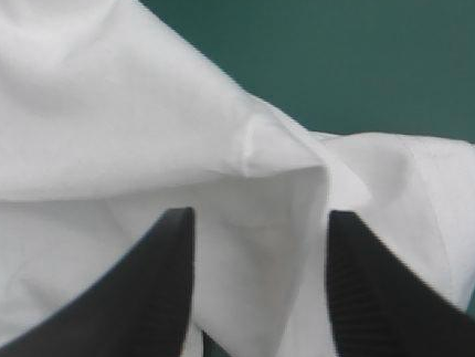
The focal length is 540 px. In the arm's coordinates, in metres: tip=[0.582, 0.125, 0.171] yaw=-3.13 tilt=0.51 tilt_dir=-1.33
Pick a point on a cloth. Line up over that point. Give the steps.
Cloth: at (64, 119)
Where the gripper would land: (276, 229)
Gap right in the image ≈ -0.076 m
Gap up in the image ≈ 0.035 m
Image right, in the arm's axes = (cos(yaw), sin(yaw)) = (cos(-3.13), sin(-3.13)) = (-1.000, -0.012)
Image up, in the arm's axes = (-sin(yaw), cos(yaw)) = (0.012, -1.000)
Move = gap right × image right + gap up × image up = -0.076 × (-1.000, -0.012) + 0.035 × (0.012, -1.000) = (0.076, -0.034) m
Target = tip + move = (0.582, 0.125) + (0.076, -0.034) = (0.658, 0.091) m
Length of the move = √(0.076² + (-0.034)²) = 0.083 m
Lined up before the move (within 0.02 m)? 0.083 ≥ 0.02, so no
